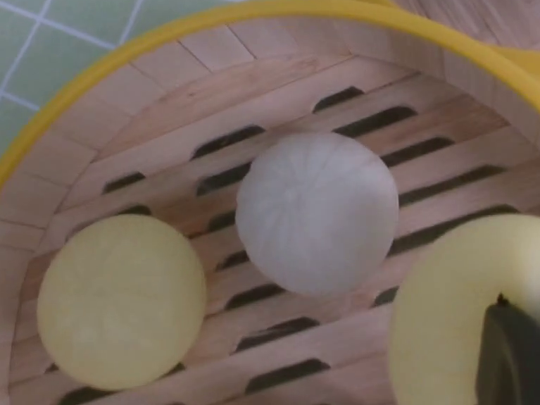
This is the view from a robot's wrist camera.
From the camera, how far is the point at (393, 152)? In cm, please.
22.8 cm
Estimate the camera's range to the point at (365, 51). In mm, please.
220 mm
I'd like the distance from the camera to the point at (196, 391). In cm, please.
22.8 cm
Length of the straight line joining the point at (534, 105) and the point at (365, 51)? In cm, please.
6.5 cm
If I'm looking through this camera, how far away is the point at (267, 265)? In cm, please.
20.7 cm
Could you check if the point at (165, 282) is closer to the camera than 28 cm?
Yep
